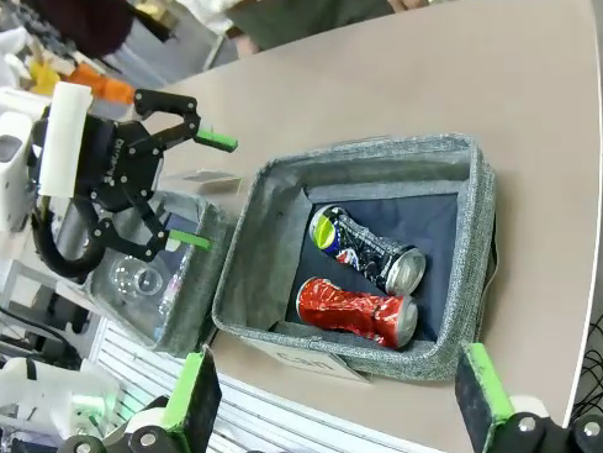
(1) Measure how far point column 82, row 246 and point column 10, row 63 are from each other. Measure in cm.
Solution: 180.1cm
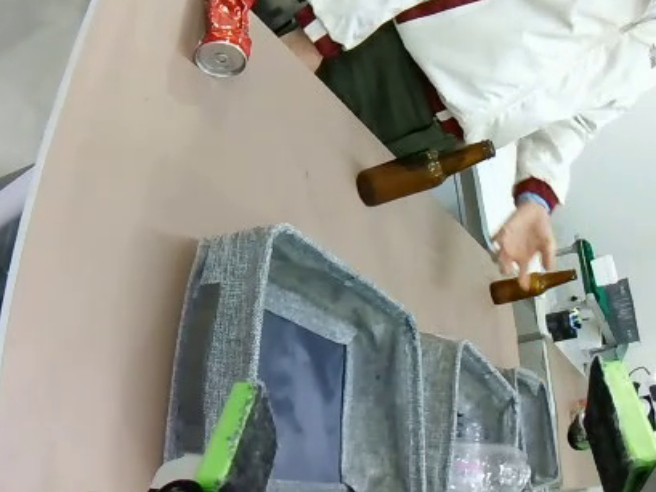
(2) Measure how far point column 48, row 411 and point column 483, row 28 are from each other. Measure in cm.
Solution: 77.4cm
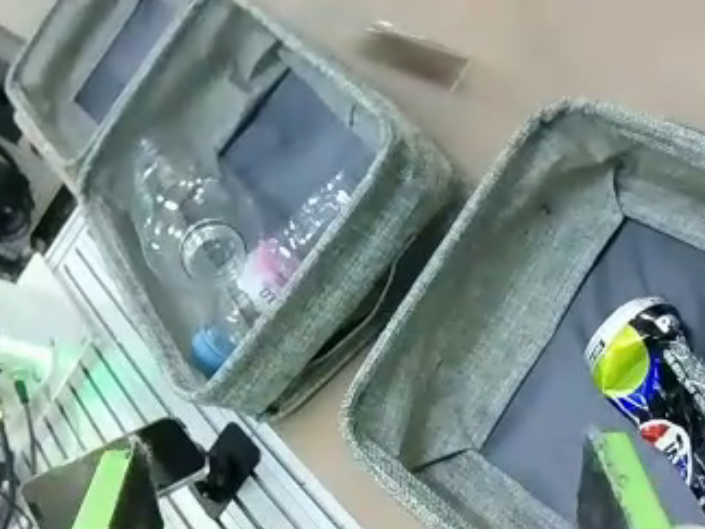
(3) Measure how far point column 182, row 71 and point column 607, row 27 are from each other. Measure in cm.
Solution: 35.9cm
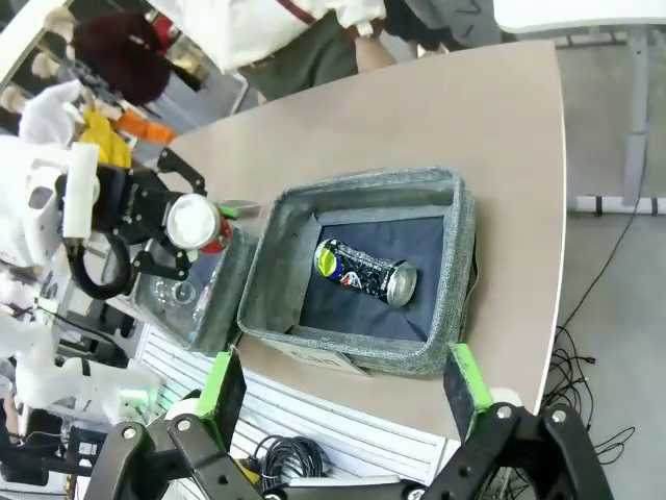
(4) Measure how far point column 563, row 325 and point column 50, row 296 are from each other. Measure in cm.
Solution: 285.8cm
